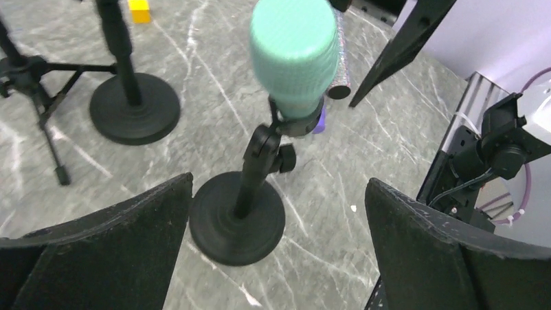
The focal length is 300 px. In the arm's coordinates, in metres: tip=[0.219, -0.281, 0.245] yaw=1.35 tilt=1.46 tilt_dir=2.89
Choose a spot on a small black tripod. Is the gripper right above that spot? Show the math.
Small black tripod: pixel (23, 69)
Where the gripper would land: (232, 265)
Gap right in the image ≈ -0.232 m
Gap up in the image ≈ 0.153 m
Image right, in the arm's axes = (cos(yaw), sin(yaw)) = (cos(1.35), sin(1.35)) = (0.219, 0.976)
Image up, in the arm's axes = (-sin(yaw), cos(yaw)) = (-0.976, 0.219)
Move = gap right · image right + gap up · image up = -0.232 · (0.219, 0.976) + 0.153 · (-0.976, 0.219) = (-0.200, -0.193) m
Goal = tip + move = (0.219, -0.281) + (-0.200, -0.193) = (0.019, -0.474) m
Distance to move = √((-0.200)² + (-0.193)²) = 0.278 m
Lined up (within 0.02 m)? 0.278 ≥ 0.02, so no
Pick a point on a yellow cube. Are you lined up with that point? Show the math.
Yellow cube: pixel (142, 17)
Where the gripper would land: (232, 265)
Gap right in the image ≈ -0.183 m
Gap up in the image ≈ 0.355 m
Image right, in the arm's axes = (cos(yaw), sin(yaw)) = (cos(1.35), sin(1.35)) = (0.219, 0.976)
Image up, in the arm's axes = (-sin(yaw), cos(yaw)) = (-0.976, 0.219)
Move = gap right · image right + gap up · image up = -0.183 · (0.219, 0.976) + 0.355 · (-0.976, 0.219) = (-0.387, -0.101) m
Goal = tip + move = (0.219, -0.281) + (-0.387, -0.101) = (-0.168, -0.382) m
Distance to move = √((-0.387)² + (-0.101)²) = 0.400 m
Lined up (within 0.02 m)? 0.400 ≥ 0.02, so no
